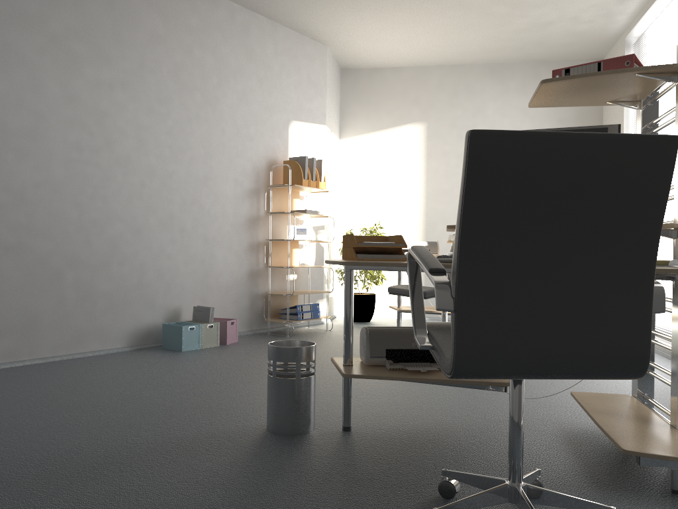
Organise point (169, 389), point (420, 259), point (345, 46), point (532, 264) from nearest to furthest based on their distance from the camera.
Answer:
point (532, 264) < point (420, 259) < point (169, 389) < point (345, 46)

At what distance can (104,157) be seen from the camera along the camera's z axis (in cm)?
428

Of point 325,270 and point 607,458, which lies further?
point 325,270

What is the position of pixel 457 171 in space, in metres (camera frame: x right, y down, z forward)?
(1.39, -0.97, 6.87)

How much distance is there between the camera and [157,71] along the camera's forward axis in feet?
15.2

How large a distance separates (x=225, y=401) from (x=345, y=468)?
1080mm

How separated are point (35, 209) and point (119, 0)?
5.57ft

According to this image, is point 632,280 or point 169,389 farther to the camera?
point 169,389

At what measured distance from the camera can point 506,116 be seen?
677 cm

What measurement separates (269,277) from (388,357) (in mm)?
3071

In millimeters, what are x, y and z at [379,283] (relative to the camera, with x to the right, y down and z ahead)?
(443, 318, 6489)

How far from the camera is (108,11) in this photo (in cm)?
430

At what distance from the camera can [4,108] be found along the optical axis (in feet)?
12.2

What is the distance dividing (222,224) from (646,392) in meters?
3.63

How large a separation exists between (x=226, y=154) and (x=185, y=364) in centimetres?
207

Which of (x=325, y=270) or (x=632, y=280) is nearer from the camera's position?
(x=632, y=280)

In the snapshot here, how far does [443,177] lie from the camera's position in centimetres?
690

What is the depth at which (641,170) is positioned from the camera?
1.35 metres

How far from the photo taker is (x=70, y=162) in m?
4.08

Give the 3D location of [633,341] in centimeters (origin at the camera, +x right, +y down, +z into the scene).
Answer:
(72, 21, 143)

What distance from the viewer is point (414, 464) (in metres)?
2.13

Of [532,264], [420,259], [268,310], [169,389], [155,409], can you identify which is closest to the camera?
[532,264]

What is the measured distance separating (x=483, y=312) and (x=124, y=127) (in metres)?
3.75
